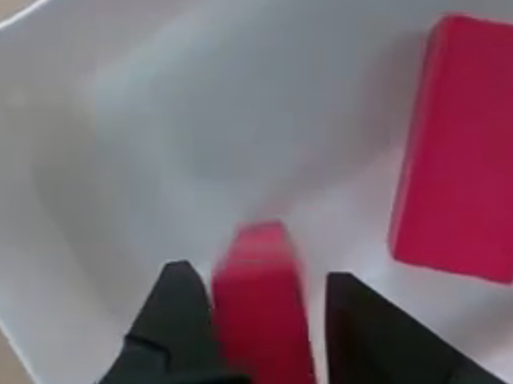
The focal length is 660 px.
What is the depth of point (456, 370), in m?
0.071
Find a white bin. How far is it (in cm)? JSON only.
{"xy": [52, 154], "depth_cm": 19.9}
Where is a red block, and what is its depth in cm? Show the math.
Pixel: (493, 66)
Edge pixels: (449, 270), (503, 25)
Size in pixels = √((503 - 449)² + (270 - 25)²) = 251 px
Actual size ≈ 5.9 cm
Distance = focal length · actual size / size in pixels = 660 · 5.9 / 251 = 15.5 cm
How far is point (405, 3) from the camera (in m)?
0.184
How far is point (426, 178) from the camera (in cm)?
15.9
